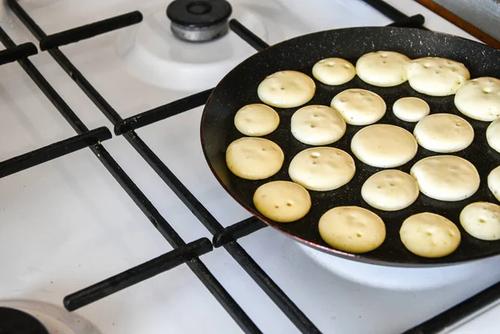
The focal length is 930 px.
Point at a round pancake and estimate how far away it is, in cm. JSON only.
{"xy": [446, 177], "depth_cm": 80.1}
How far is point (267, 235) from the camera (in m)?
0.788
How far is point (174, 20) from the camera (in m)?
0.973
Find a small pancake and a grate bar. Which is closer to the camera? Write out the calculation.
Small pancake: at (322, 169), depth ≈ 81.2 cm
Grate bar: at (137, 275), depth ≈ 70.3 cm
Compare the depths: 70.3 < 81.2
Closer to the camera: grate bar
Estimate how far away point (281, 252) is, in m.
0.772
